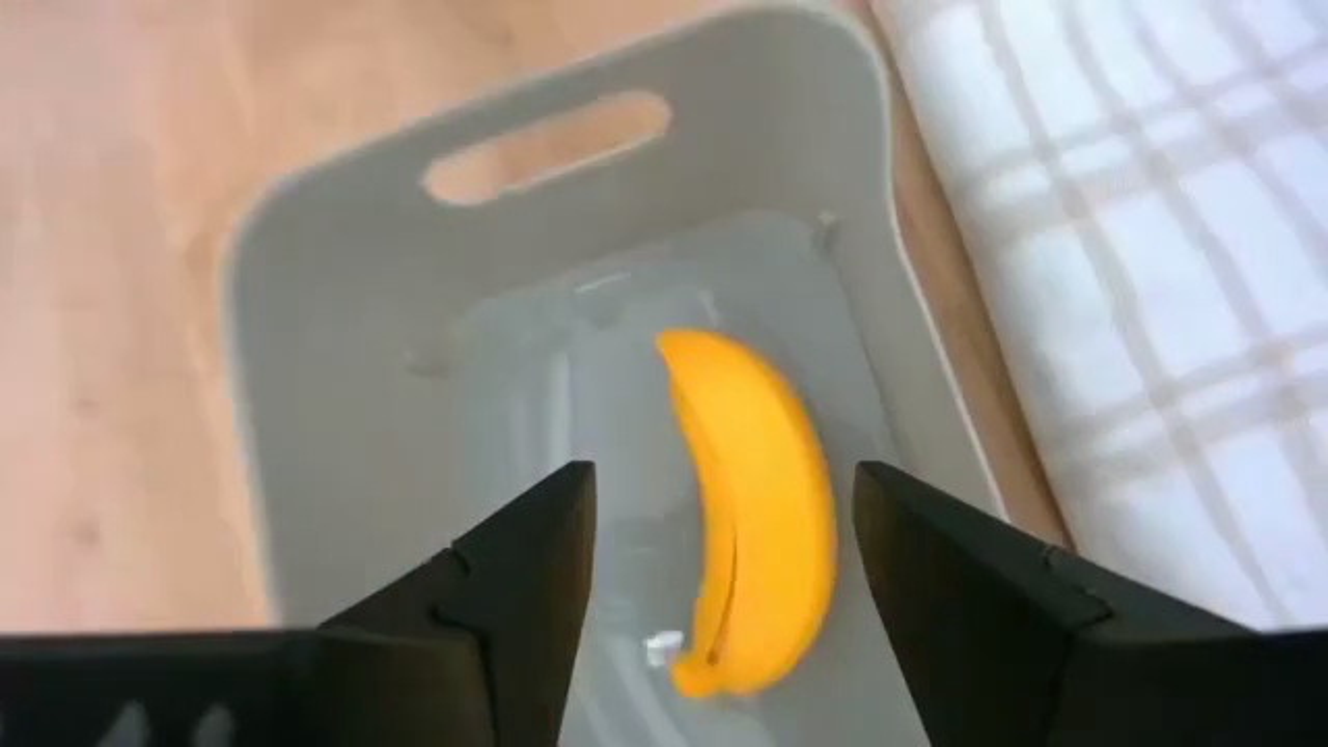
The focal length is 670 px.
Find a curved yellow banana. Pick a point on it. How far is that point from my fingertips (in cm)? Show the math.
Where the fingertips would meet: pixel (731, 497), depth ≈ 11.0 cm
Curved yellow banana: pixel (768, 499), depth ≈ 15.7 cm
Ahead = object depth - fingertip depth = 15.7 - 11.0 = 4.7 cm
Right of the fingertips ≈ 1.3 cm
Down from the fingertips ≈ 0.9 cm
Distance = √(ahead² + right² + down²) = √(4.7² + 1.3² + 0.9²) = 5.0 cm
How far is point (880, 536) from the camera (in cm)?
9.5
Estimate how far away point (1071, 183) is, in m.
0.164
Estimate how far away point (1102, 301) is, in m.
0.159
